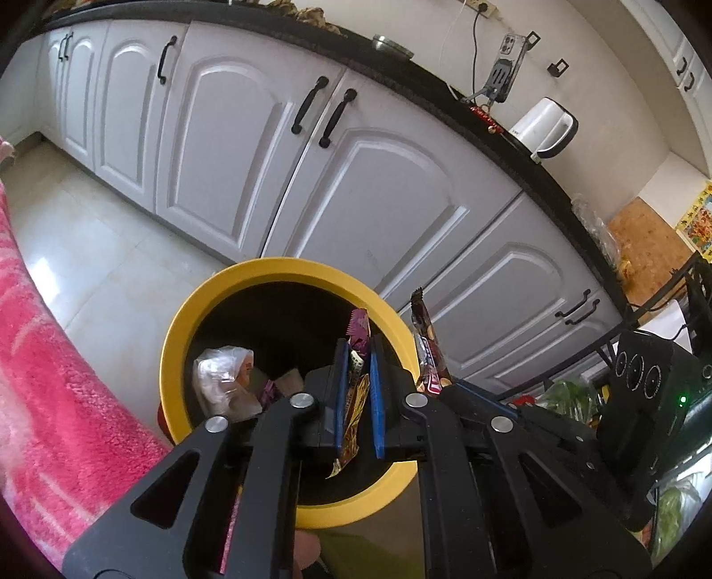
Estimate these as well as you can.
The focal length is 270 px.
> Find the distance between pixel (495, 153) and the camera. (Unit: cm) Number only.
39.0
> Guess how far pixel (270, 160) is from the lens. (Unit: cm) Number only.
51.2
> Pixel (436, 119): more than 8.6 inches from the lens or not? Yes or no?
Yes
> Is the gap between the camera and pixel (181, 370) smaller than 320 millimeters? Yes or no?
Yes
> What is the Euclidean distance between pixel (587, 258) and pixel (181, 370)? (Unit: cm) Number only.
75.0
